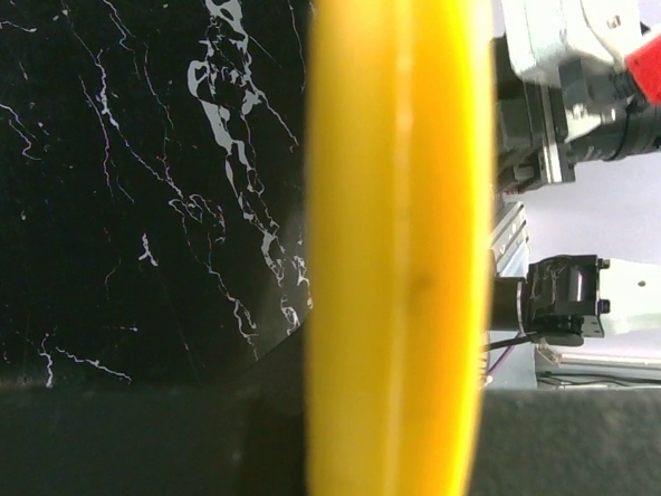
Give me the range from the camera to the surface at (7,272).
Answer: Approximately 184 mm.
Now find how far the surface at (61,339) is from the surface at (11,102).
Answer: Approximately 94 mm.
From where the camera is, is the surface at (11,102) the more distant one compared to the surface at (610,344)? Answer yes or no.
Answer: No.
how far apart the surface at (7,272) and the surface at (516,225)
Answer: Approximately 710 mm.
